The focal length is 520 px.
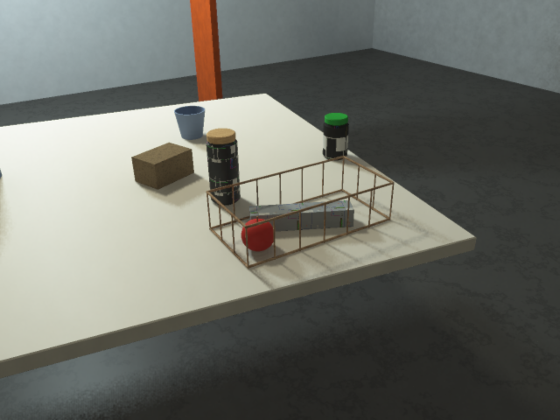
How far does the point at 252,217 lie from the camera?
0.978 m

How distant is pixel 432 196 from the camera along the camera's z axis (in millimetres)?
2478

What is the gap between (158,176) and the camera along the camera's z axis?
3.800 ft

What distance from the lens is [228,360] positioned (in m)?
1.549

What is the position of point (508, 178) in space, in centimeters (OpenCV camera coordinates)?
(115.2, -15.6, 263.8)

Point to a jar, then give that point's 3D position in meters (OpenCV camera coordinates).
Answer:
(335, 136), at (0.134, -0.179, 1.266)

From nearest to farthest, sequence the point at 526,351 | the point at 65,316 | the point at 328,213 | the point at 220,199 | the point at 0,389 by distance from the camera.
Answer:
the point at 65,316 → the point at 328,213 → the point at 220,199 → the point at 0,389 → the point at 526,351

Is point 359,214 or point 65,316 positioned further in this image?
point 359,214

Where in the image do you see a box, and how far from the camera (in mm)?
(163, 165), 1160 mm

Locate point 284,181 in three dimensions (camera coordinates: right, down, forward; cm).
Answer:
(1.1, -6.5, 119.7)

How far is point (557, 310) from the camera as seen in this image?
5.674 feet

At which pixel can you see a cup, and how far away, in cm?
(190, 122), 141.5 cm

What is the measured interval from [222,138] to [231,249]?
23.1 cm

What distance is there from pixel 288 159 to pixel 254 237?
448 mm

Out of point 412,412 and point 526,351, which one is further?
point 526,351

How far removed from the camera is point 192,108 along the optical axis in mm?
1474

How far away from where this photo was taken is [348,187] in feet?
3.818

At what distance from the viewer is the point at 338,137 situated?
1.268 metres

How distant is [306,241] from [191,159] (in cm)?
40.8

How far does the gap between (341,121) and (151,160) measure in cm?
45.3
